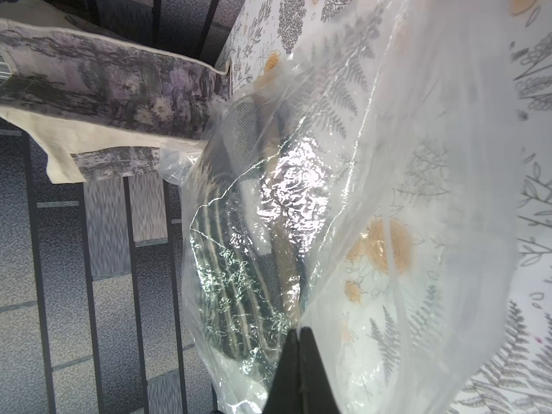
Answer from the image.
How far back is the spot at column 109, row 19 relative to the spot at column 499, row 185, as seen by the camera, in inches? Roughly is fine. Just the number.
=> 14
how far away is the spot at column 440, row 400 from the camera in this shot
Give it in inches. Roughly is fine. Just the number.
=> 6
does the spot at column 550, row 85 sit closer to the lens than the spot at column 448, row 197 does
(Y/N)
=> Y.
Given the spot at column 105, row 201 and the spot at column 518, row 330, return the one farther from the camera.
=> spot at column 105, row 201
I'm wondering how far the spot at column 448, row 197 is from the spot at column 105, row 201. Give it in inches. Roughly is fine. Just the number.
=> 29
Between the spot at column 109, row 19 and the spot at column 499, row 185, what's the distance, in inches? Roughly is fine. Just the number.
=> 25
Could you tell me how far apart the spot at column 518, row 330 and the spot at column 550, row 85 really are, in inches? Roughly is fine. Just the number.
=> 4
